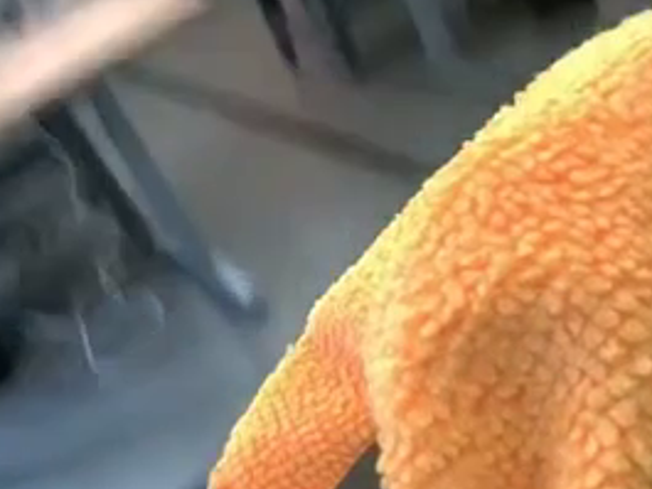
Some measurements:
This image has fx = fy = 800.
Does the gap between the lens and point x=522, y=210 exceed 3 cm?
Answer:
Yes
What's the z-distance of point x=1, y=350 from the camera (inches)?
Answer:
109.2 in
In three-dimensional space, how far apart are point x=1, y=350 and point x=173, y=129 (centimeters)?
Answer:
160.1 cm
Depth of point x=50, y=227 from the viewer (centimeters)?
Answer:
318.8 cm
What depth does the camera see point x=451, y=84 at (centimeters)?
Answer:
319.6 cm
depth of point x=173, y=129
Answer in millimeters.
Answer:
4029 mm
